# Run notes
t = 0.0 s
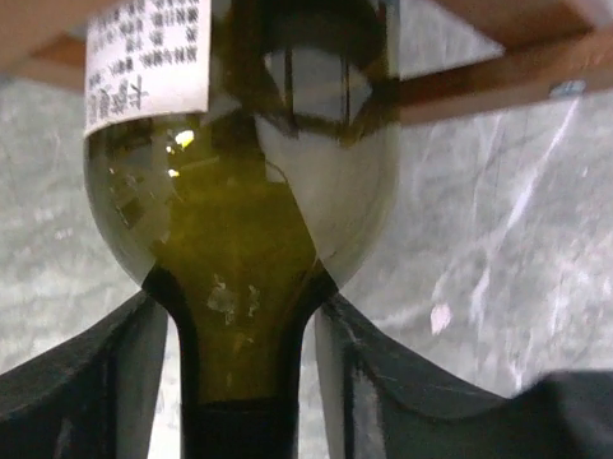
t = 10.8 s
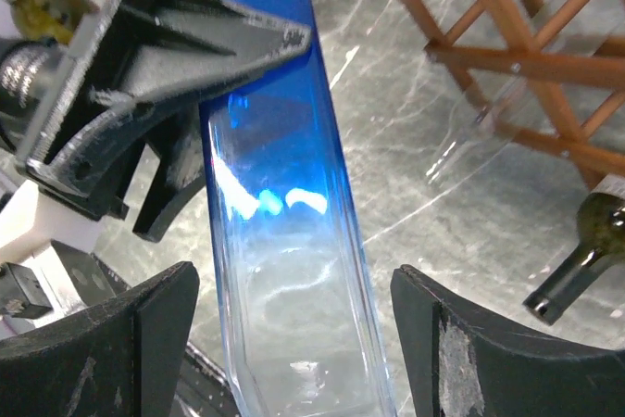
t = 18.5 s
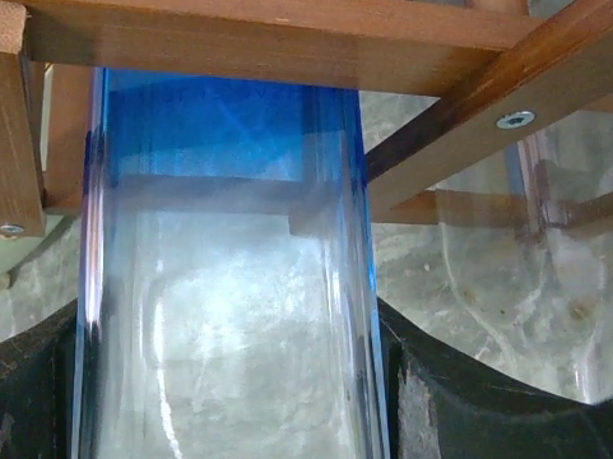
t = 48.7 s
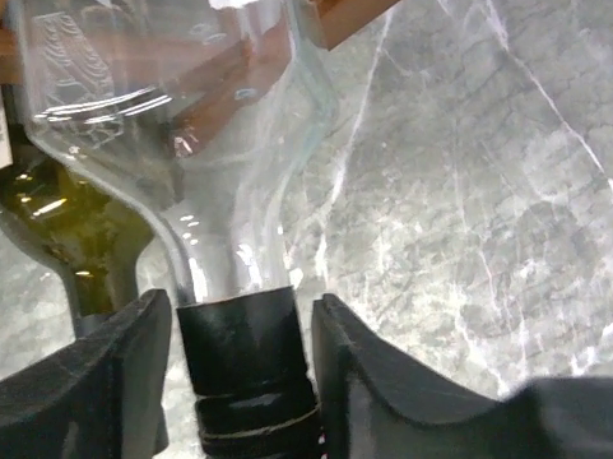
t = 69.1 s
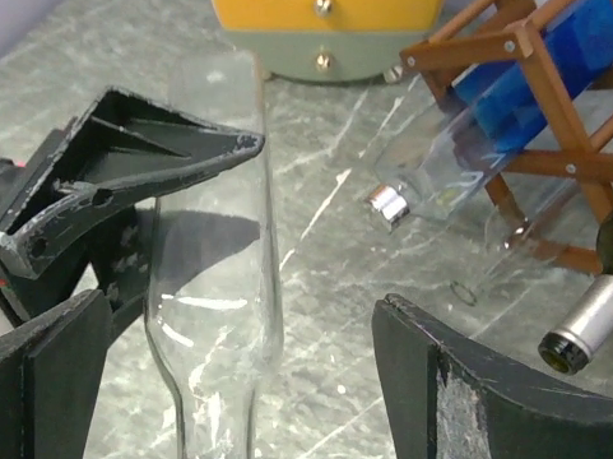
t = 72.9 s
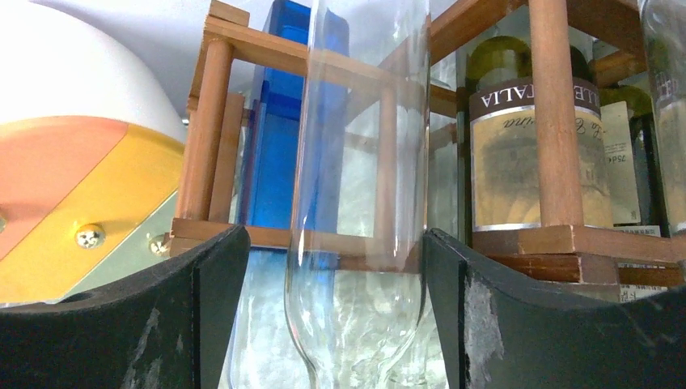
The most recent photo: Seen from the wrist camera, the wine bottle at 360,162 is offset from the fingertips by 1.0 cm right.
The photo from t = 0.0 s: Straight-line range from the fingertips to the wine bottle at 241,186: 5.3 cm.
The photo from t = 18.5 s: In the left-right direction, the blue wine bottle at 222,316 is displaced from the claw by 0.2 cm left.
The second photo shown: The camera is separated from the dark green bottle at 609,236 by 34.0 cm.
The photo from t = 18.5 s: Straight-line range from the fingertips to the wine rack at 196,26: 7.7 cm.
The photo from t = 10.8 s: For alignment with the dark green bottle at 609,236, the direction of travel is right.
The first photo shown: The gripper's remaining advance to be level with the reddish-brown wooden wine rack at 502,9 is 2.6 cm.
